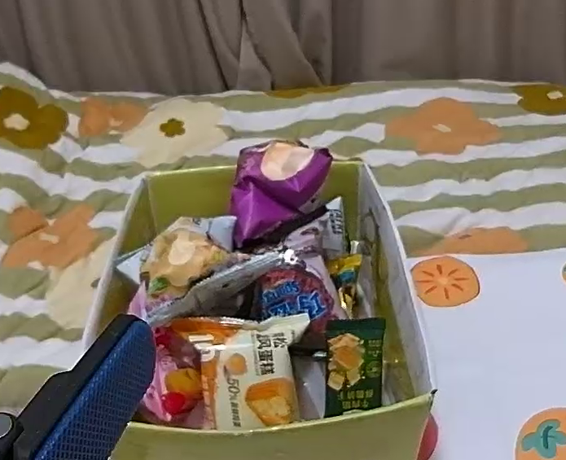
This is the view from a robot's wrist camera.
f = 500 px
The spot at pixel x=180, y=166 is how far from the camera? Reply in plain English. -> Looks like 1.16 metres.
How far from the camera would you say the spot at pixel x=160, y=144 is? Reply in plain English. -> Depth: 1.20 metres.
Is the spot at pixel x=478, y=14 nearer to the point the photo was taken from than the spot at pixel x=335, y=339? True or false? -> False.
Give me the range from the camera to the spot at pixel x=541, y=89. Reply in plain English. -> Approximately 1.32 metres.
Depth of the spot at pixel x=150, y=449 from the viewer? Reply in plain English. -> Roughly 0.32 metres from the viewpoint.
Report the point-to-point distance between the spot at pixel x=144, y=55 and the spot at pixel x=180, y=166. Reply in plain English. -> About 0.59 metres.
